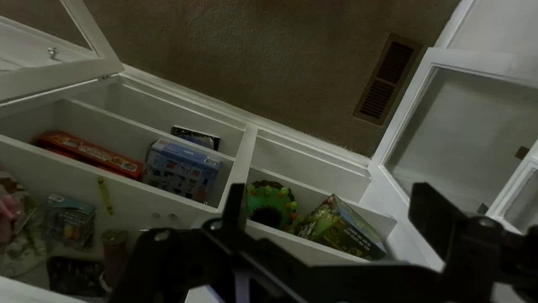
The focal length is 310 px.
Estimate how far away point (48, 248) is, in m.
0.656
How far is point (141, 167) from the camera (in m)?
0.891
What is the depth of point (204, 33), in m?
1.165
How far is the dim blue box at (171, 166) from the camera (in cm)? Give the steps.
True span ≈ 19.6 cm
Edges: (146, 157), (214, 182)
Span in pixels = √((214 - 146)² + (182 - 157)²) = 72 px
Depth = focal length × true span / span in pixels = 310 × 19.6 / 72 = 84.4 cm
